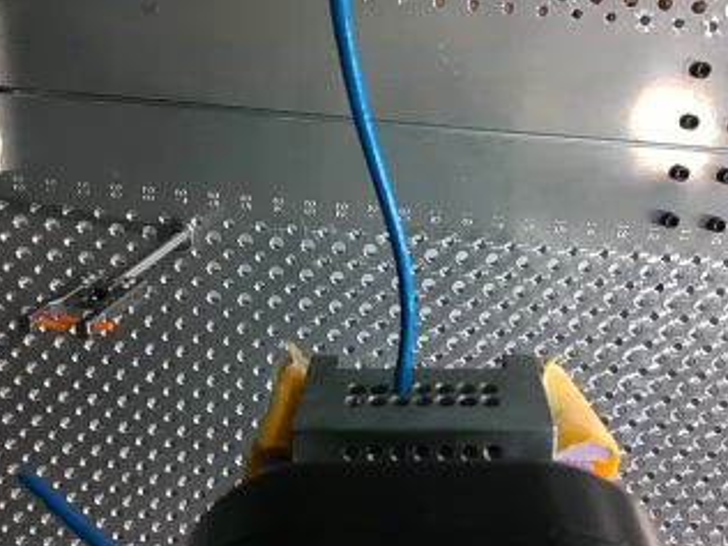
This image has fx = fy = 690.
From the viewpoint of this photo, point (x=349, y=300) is 18.0 inches away.
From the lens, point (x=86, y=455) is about 19.7 inches away.
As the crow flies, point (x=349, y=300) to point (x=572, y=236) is 5.9 inches.
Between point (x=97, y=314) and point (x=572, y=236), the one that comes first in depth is point (x=97, y=314).
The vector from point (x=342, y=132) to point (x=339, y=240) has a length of 2.7 inches.
